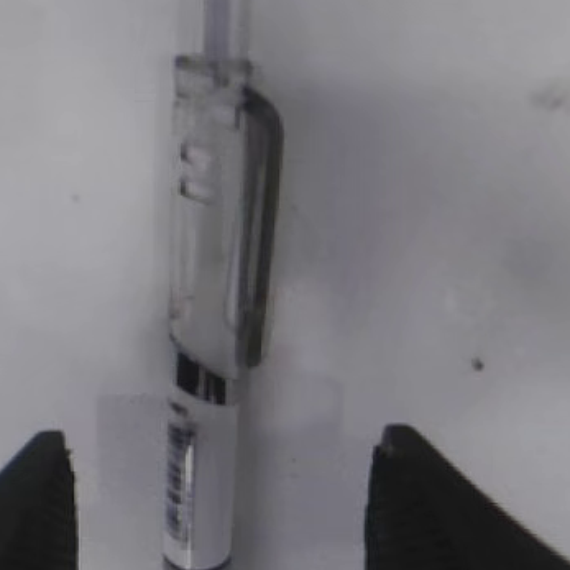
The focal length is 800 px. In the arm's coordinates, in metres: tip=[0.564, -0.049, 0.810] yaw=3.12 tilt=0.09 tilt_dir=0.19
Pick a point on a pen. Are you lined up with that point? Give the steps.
Pen: at (227, 125)
Going straight down, the gripper lands at: (220, 425)
Gap right in the picture ≈ 0.000 m
Gap up in the picture ≈ 0.047 m
Picture right, in the arm's axes = (cos(yaw), sin(yaw)) = (cos(3.12), sin(3.12)) = (-1.000, 0.022)
Picture up, in the arm's axes = (-sin(yaw), cos(yaw)) = (-0.022, -1.000)
Move = gap right × picture right + gap up × picture up = 0.000 × (-1.000, 0.022) + 0.047 × (-0.022, -1.000) = (-0.001, -0.047) m
Goal = tip + move = (0.564, -0.049) + (-0.001, -0.047) = (0.563, -0.096) m
Length of the move = √((-0.001)² + (-0.047)²) = 0.047 m
Lined up (within 0.02 m)? 0.047 ≥ 0.02, so no
